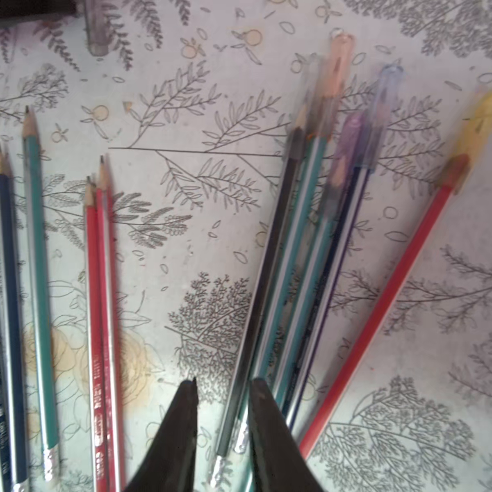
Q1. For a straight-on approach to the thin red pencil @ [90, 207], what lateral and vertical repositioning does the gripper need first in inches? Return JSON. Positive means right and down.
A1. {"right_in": -2.7, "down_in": -1.5}

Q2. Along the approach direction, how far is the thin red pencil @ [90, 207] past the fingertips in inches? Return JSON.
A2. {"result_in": 2.8}

